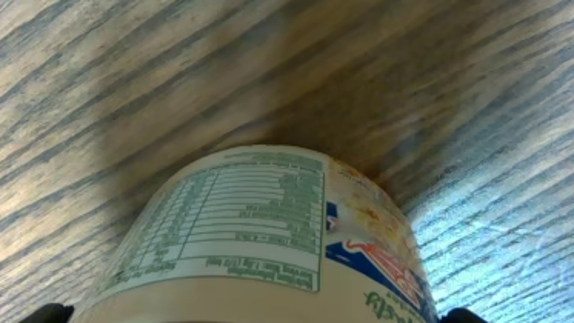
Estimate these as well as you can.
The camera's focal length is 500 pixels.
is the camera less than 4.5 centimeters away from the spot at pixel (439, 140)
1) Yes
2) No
2
